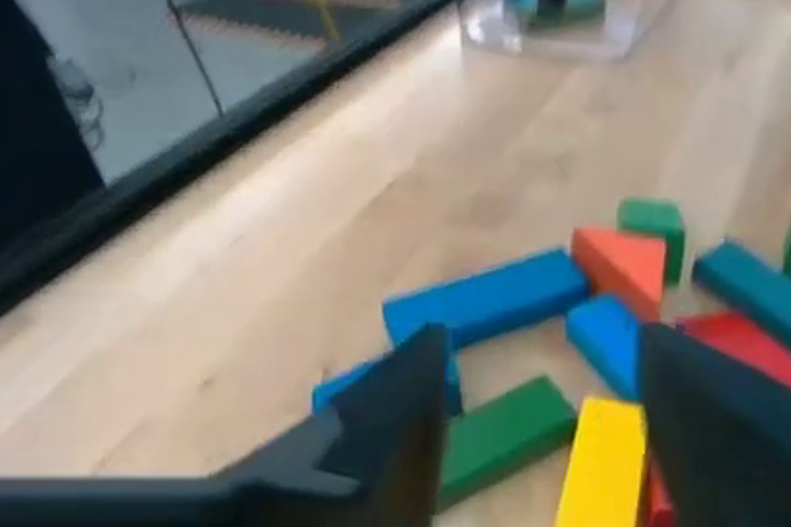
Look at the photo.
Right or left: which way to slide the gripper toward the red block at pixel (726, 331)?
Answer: For the red block at pixel (726, 331), it's right.
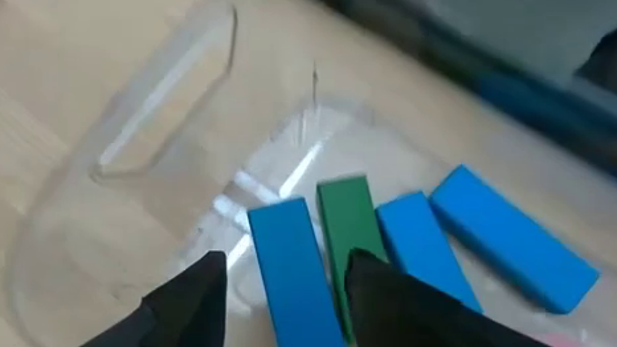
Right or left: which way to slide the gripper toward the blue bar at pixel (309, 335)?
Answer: For the blue bar at pixel (309, 335), it's right.
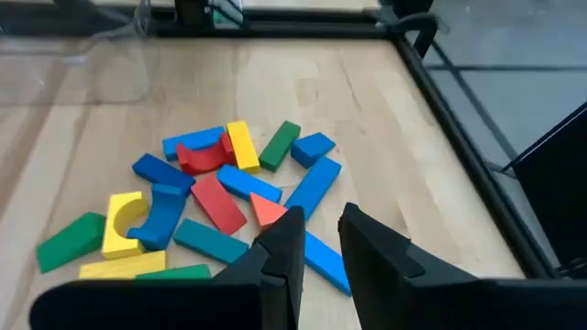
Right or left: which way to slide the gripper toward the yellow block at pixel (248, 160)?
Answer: For the yellow block at pixel (248, 160), it's left.
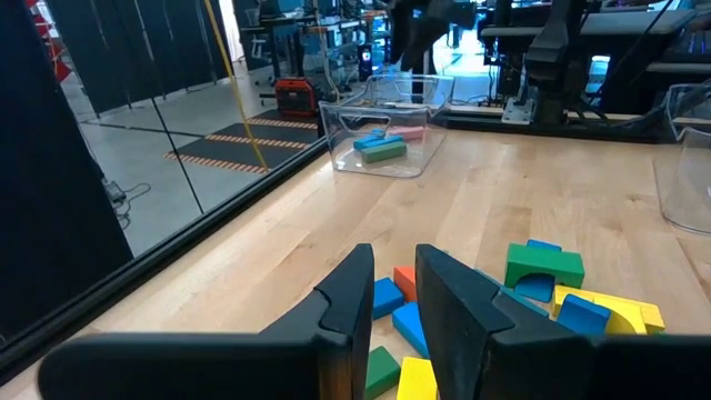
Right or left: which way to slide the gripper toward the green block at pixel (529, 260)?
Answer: For the green block at pixel (529, 260), it's right.
